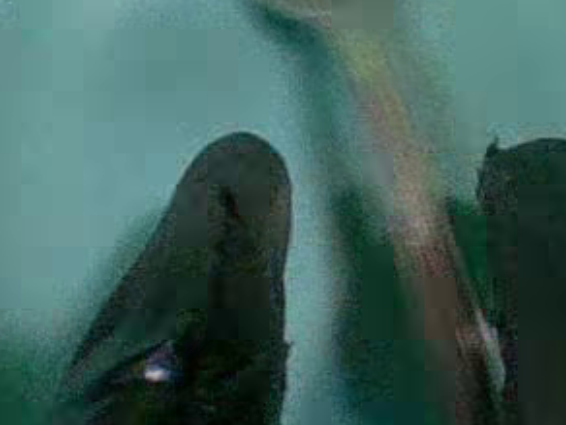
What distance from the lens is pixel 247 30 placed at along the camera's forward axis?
0.124m

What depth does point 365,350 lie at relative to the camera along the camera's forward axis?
10.4cm

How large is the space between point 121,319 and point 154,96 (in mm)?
55

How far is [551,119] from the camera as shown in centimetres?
11.2

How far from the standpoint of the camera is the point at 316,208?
0.372ft

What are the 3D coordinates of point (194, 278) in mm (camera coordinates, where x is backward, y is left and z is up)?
(-74, 8, -6)

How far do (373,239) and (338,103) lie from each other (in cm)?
2.3

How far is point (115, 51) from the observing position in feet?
0.401

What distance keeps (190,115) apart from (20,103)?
2.5 cm

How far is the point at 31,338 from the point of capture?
11.0 cm

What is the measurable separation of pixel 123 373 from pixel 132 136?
58 millimetres

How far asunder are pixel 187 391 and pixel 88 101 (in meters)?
0.065

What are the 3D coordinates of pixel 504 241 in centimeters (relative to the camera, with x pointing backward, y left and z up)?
(-8.6, -2.4, -0.3)

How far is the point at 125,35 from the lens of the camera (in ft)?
0.403

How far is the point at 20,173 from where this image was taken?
0.117 m

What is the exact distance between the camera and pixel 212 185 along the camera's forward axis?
0.097m

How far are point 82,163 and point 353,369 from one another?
49 millimetres

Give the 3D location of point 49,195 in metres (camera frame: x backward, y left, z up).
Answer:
(-0.116, 0.034, 0.003)

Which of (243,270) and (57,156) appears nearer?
(243,270)
